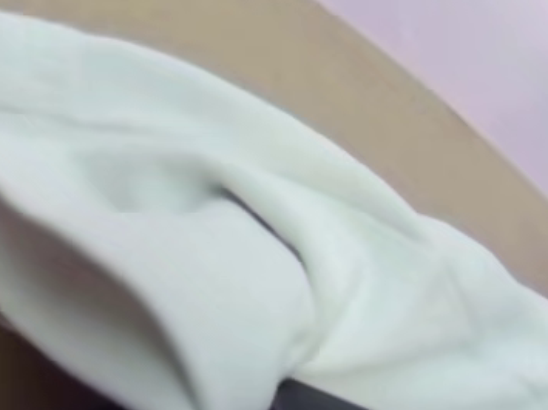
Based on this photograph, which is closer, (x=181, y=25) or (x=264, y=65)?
(x=181, y=25)

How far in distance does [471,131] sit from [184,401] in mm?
462

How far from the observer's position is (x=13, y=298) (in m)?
0.09

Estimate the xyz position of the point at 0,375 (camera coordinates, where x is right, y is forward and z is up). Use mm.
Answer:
(-73, 123, -45)

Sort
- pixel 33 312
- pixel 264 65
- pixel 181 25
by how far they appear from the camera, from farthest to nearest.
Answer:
pixel 264 65 → pixel 181 25 → pixel 33 312

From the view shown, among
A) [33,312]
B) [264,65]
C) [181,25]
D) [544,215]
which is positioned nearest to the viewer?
[33,312]

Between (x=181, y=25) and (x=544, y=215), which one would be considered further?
(x=544, y=215)

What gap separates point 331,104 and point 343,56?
2.29 inches

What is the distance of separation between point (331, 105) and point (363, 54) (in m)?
0.09

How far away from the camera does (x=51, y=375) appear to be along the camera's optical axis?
0.13 m

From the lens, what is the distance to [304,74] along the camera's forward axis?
0.972 ft

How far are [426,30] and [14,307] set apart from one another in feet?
1.75

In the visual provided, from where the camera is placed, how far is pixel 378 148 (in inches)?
12.66

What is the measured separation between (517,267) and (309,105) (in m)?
0.27

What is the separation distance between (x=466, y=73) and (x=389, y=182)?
1.154 ft

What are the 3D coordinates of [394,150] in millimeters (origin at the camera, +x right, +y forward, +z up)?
(78, 338, 36)

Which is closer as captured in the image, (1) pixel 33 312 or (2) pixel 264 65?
(1) pixel 33 312

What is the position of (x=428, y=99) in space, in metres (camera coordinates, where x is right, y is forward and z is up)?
(0.129, 0.426, 0.089)

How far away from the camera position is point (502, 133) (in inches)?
27.64

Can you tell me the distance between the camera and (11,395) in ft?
0.41

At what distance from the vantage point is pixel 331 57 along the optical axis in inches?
12.90

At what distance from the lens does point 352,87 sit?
332 millimetres

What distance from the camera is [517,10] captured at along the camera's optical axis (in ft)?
1.66
